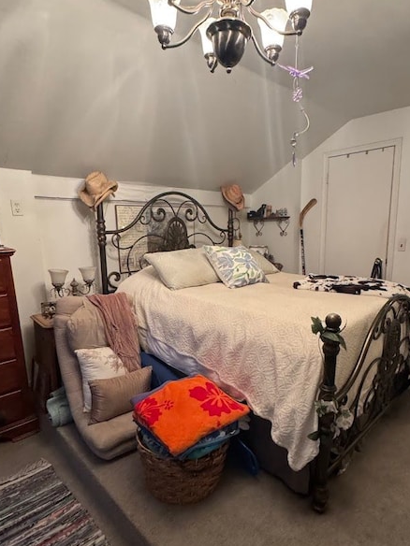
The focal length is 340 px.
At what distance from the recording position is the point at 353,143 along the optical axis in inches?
137

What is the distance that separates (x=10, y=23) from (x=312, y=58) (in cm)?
191

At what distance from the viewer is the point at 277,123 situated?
10.7 ft

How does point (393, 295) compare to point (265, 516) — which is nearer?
point (265, 516)

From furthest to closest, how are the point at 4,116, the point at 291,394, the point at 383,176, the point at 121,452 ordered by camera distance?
the point at 383,176 → the point at 4,116 → the point at 121,452 → the point at 291,394

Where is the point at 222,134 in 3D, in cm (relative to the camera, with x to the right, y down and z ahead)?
(17, -122, 311)

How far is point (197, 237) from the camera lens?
3.71m

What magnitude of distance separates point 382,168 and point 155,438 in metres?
3.19

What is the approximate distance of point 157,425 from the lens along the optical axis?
56.0 inches

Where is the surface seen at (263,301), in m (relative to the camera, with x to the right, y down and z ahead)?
(0.36, 0.18, 2.04)

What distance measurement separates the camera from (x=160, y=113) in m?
2.67

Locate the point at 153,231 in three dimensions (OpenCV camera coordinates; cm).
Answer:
(-48, -38, 333)

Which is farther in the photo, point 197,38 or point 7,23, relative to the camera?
point 197,38

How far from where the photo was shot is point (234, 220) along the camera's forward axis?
4013mm

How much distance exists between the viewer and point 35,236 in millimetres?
2619

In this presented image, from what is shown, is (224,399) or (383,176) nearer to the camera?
(224,399)

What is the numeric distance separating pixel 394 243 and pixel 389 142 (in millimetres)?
957

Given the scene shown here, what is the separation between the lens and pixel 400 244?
320 centimetres

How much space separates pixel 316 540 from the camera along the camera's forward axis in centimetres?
131

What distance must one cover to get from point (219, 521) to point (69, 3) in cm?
257

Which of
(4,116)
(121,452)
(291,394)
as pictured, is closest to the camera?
(291,394)

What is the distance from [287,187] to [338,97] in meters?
1.08

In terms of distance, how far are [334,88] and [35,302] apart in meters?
3.01
